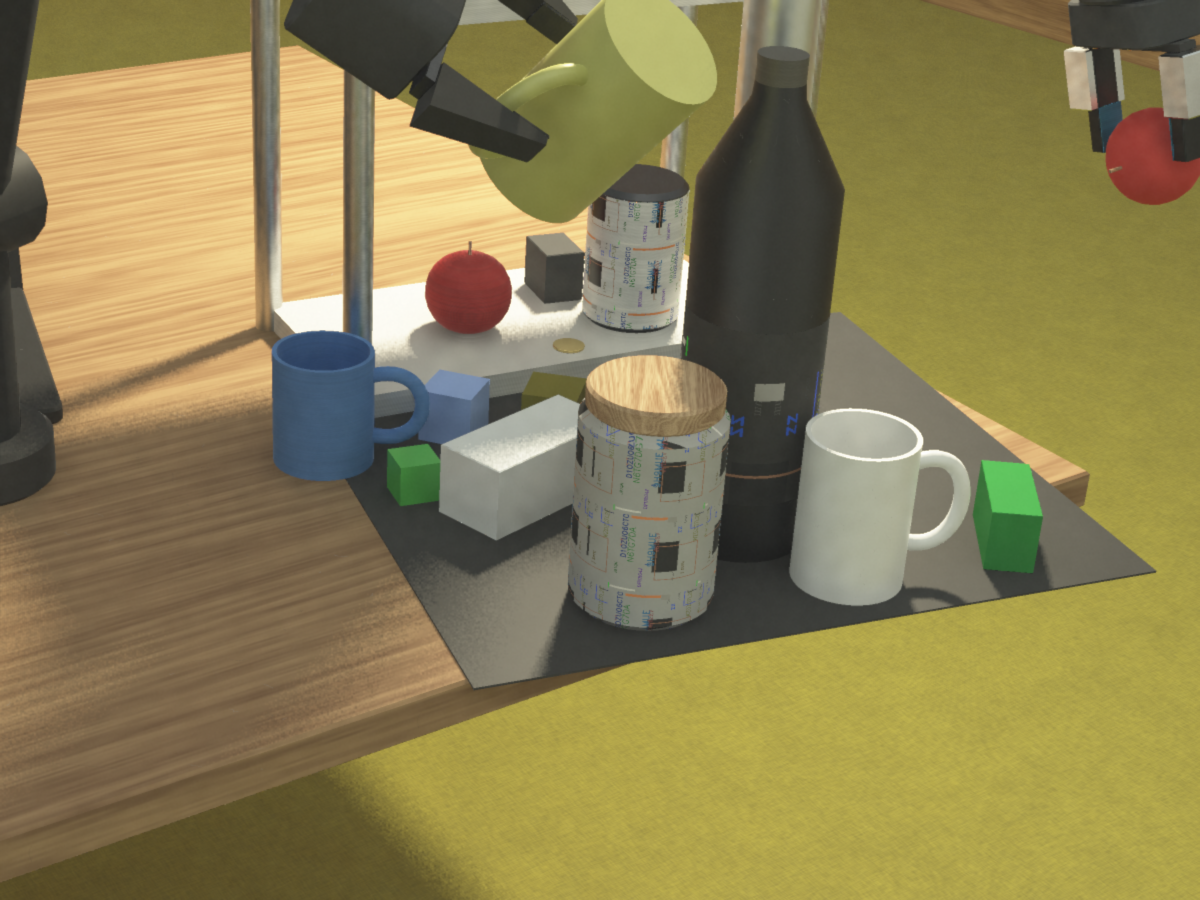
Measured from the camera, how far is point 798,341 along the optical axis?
1.216 m

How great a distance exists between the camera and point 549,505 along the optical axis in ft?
4.308

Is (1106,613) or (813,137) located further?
(1106,613)

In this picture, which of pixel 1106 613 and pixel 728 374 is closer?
pixel 728 374

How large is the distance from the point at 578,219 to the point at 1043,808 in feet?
2.830

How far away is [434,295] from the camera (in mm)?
1493

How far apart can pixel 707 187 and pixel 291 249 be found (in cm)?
59.8

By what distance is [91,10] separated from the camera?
15.486 feet

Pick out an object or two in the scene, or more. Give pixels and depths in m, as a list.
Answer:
- jar (648, 492): 1.152 m

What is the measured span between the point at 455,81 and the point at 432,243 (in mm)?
783

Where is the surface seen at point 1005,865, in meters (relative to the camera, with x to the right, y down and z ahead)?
(0.416, 0.426, 2.109)

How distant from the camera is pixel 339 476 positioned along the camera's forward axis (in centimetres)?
134.2

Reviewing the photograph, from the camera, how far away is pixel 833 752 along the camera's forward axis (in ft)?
7.444

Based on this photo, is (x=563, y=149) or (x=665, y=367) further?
(x=665, y=367)

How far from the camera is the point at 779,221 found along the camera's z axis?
3.858ft

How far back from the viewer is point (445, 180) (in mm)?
1871

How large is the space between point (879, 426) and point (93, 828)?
20.55 inches

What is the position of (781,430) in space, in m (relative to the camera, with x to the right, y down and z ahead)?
(0.109, -0.012, 1.240)
